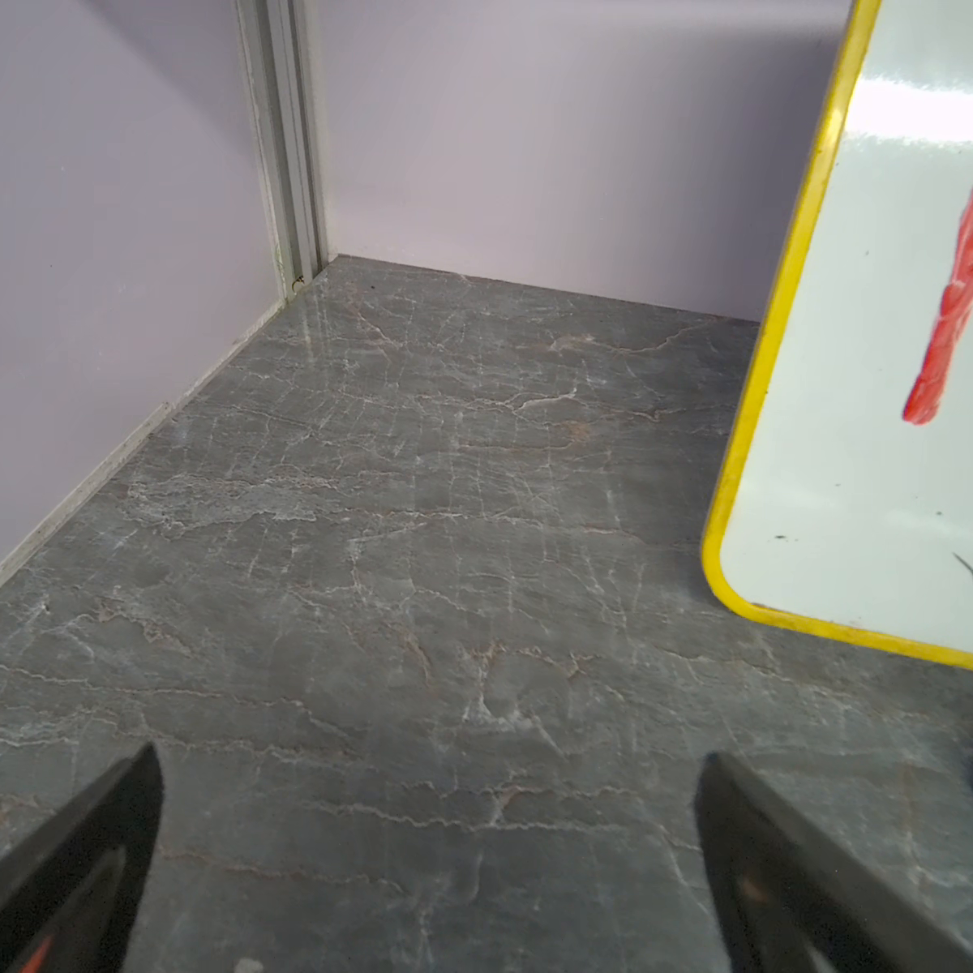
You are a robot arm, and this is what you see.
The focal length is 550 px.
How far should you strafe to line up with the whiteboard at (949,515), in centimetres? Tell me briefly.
That's 18 centimeters right.
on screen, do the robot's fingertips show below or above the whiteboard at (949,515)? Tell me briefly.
The robot's fingertips appear below the whiteboard at (949,515) in the picture.
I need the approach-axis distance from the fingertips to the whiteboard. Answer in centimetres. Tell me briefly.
Still 9 centimeters.
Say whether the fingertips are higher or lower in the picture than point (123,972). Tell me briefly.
The fingertips are higher in the picture.
